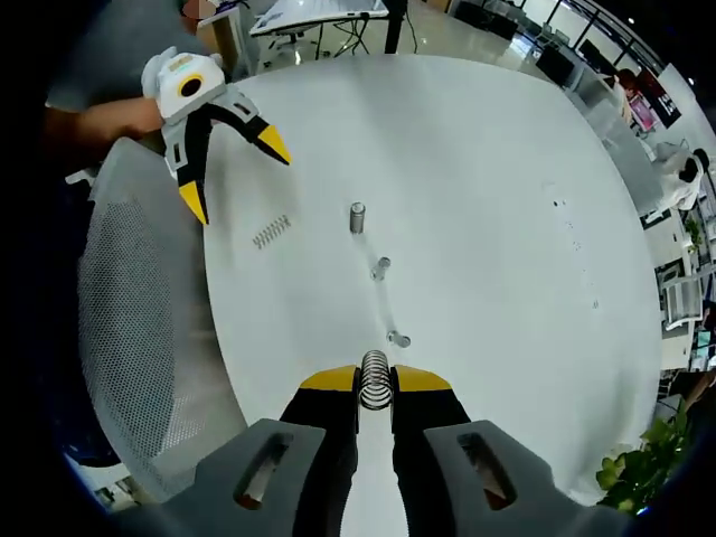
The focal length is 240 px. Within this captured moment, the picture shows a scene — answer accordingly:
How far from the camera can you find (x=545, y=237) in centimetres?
30.6

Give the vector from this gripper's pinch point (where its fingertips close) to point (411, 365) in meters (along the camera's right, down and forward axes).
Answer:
(0.046, 0.052, 0.120)

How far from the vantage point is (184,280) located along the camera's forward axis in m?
0.25

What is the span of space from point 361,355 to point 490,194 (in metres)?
0.29

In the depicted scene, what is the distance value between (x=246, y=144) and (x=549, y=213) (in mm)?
526

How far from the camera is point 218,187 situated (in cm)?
28.7

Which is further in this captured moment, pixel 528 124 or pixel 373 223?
pixel 528 124

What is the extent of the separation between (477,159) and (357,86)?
0.26 meters

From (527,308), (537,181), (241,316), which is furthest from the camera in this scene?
(537,181)

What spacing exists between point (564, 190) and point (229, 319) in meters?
0.62

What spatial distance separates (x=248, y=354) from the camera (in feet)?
0.77

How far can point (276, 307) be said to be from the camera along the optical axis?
0.25 meters

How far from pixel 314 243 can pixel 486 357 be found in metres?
0.25

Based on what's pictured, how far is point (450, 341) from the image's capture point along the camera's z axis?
10.05 inches

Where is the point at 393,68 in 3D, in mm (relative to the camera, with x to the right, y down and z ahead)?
(59, -436, 394)

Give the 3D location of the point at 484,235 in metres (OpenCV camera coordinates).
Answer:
(0.162, -0.039, 0.295)

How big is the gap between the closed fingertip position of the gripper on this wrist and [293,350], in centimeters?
14.8

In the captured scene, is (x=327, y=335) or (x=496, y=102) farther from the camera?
(x=496, y=102)

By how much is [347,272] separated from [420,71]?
0.49 meters

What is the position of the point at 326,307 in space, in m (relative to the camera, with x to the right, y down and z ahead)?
(-0.045, 0.048, 0.257)

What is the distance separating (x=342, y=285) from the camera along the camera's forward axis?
265mm

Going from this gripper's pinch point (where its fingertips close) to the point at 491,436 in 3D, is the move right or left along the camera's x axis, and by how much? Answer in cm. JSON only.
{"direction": "right", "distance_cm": 3.0}

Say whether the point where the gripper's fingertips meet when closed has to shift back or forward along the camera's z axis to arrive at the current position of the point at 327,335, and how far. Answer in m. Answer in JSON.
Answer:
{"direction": "forward", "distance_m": 0.124}

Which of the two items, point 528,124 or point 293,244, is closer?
point 293,244

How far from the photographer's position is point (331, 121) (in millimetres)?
330

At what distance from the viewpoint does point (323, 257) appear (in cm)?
27.1

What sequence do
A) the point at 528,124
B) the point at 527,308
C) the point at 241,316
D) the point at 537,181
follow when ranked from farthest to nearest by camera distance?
the point at 528,124, the point at 537,181, the point at 527,308, the point at 241,316
